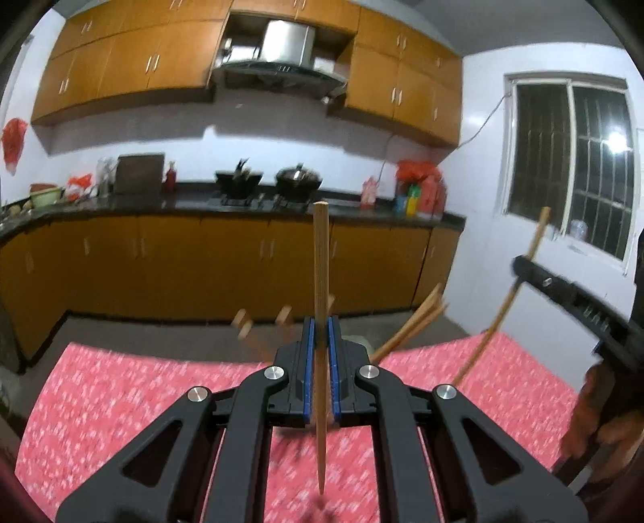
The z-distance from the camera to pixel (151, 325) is 131.1cm.
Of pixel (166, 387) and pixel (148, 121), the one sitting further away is pixel (148, 121).
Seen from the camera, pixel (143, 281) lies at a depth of 119.4cm.
